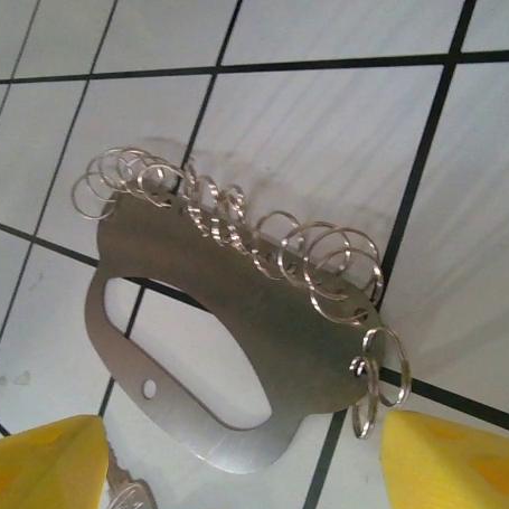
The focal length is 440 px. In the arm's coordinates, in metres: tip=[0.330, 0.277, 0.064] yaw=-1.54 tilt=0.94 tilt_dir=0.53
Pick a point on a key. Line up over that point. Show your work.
Key: pixel (133, 502)
Spot straight below the gripper: (338, 429)
Gap right in the image: about -0.087 m
Gap up in the image: about -0.026 m
Image right, in the arm's axes = (cos(yaw), sin(yaw)) = (cos(-1.54), sin(-1.54)) = (0.031, -1.000)
Image up, in the arm's axes = (-sin(yaw), cos(yaw)) = (1.000, 0.031)
Move = gap right * image right + gap up * image up = -0.087 * (0.031, -1.000) + (-0.026) * (1.000, 0.031) = (-0.029, 0.086) m
Goal = tip + move = (0.330, 0.277) + (-0.029, 0.086) = (0.301, 0.363) m
Length of the move = sqrt((-0.029)^2 + 0.086^2) = 0.091 m
Lined up before the move (within 0.02 m)? 0.091 >= 0.02, so no
